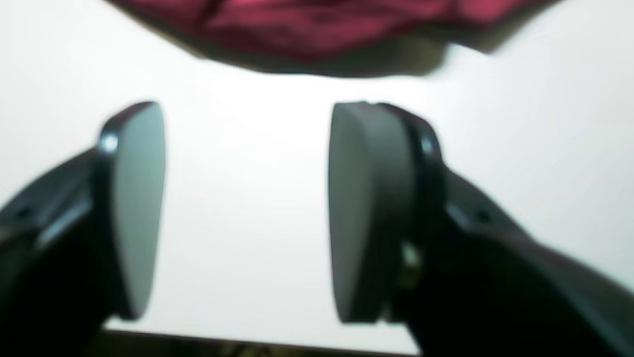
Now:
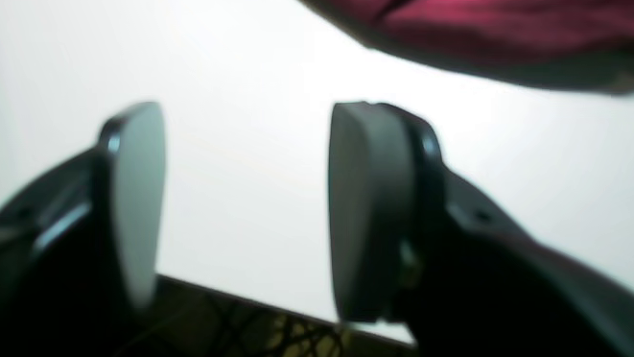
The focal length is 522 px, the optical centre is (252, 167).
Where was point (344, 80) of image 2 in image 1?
[186, 93]
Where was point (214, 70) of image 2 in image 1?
[50, 105]
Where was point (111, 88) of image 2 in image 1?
out of view
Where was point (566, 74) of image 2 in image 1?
[377, 57]
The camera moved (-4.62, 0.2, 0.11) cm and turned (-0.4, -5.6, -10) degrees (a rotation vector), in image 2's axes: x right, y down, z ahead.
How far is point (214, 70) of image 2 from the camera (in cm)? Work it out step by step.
In image 1: (50, 105)
Lens distortion: small
With the camera's turn undone = (50, 105) rotated by (0.4, 5.6, 10) degrees = (120, 75)
Disparity in x = 120 − 214 = -94 px
Pixels from centre = 120 − 252 = -132 px
Depth = (focal length × move right − pixels from centre × move ahead) / disparity = (522 × (-4.62) − (-132) × 0.11) / (-94) = (-2411.64 − (-14.52)) / (-94) = -2397.12 / (-94) = 25.5 cm
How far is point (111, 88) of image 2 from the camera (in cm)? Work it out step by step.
In image 1: out of view, so can't triangulate
Depth by eye ≈ 26.8 cm
